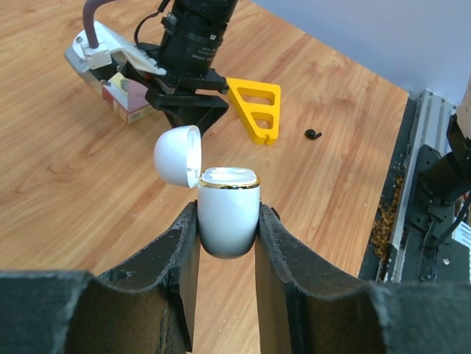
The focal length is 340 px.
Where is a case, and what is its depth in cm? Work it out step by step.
Position in the image: (228, 214)
Edge pixels: (178, 128), (251, 246)
Size in the image = √((251 − 178)² + (246 − 128)²) = 139 px
Physical size ≈ 4.8 cm
Depth = focal length × physical size ÷ size in the image = 340 × 4.8 ÷ 139 = 11.7 cm
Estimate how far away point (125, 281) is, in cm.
6.9
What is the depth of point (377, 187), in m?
0.519
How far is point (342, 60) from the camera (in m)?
0.722
